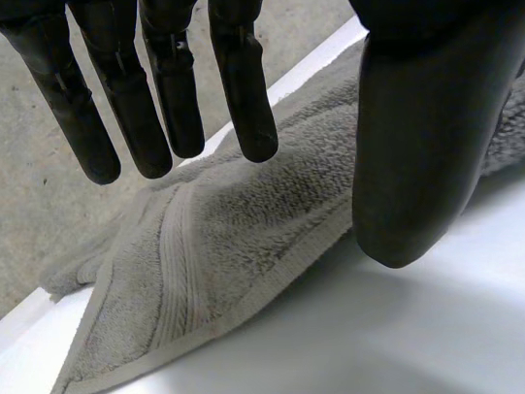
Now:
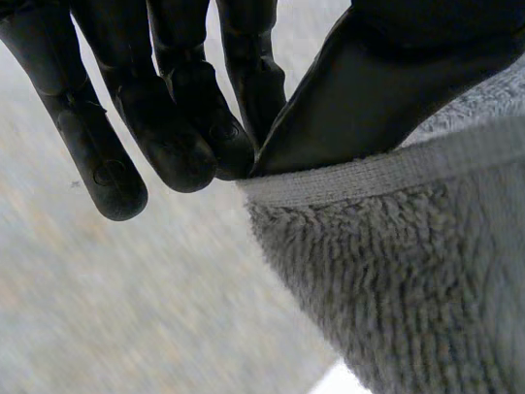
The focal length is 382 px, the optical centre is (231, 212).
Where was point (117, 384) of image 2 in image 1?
out of view
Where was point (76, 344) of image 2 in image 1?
out of view
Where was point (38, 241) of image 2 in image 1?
out of view
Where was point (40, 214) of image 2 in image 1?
out of view
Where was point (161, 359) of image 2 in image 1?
out of view
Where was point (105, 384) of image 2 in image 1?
out of view
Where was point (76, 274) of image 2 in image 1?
out of view
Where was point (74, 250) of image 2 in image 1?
out of view
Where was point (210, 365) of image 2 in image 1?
out of view
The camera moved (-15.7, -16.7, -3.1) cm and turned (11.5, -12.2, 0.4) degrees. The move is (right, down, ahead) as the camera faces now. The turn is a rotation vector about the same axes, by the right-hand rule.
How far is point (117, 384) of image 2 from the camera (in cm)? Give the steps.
In image 1: out of view, so can't triangulate
Depth by eye ≈ 51.6 cm
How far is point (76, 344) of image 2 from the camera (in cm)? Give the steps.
In image 1: out of view, so can't triangulate
Depth by eye ≈ 51.0 cm
